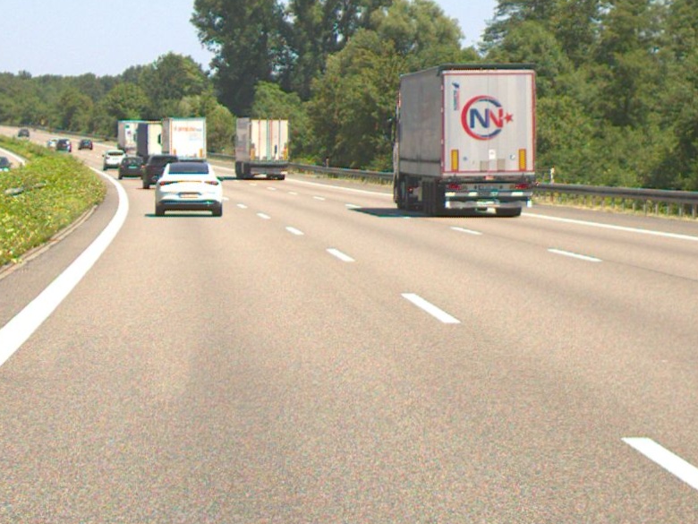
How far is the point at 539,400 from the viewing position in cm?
1953

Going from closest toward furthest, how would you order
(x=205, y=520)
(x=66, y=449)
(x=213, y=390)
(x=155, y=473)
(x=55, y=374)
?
(x=205, y=520)
(x=155, y=473)
(x=66, y=449)
(x=213, y=390)
(x=55, y=374)

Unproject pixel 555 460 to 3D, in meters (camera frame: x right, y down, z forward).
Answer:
(1.05, 1.00, 15.64)

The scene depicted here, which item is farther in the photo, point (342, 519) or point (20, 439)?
point (20, 439)

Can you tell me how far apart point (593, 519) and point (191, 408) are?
6.09m

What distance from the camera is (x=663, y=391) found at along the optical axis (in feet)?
66.3

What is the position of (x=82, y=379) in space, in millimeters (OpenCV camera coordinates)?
(-1798, 789, 20718)

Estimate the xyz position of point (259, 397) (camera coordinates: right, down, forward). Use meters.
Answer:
(-0.57, 0.86, 19.61)

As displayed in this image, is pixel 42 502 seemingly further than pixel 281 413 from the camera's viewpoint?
No

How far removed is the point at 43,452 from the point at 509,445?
253cm

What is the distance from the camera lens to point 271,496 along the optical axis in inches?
548

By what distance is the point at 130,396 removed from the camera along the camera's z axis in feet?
64.5

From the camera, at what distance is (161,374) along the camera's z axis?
2135 centimetres

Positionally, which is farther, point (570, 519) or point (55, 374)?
point (55, 374)

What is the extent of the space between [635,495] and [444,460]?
1790 mm

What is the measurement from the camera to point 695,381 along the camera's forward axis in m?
21.3

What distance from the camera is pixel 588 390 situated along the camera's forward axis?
66.8 feet

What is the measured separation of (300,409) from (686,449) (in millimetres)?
3132

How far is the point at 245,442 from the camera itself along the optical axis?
1655 cm

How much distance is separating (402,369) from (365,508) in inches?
342

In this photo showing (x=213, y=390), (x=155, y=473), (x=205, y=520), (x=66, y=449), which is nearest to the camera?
(x=205, y=520)

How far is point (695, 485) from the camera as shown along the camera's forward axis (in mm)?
14588

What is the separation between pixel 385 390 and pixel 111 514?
6.94 m
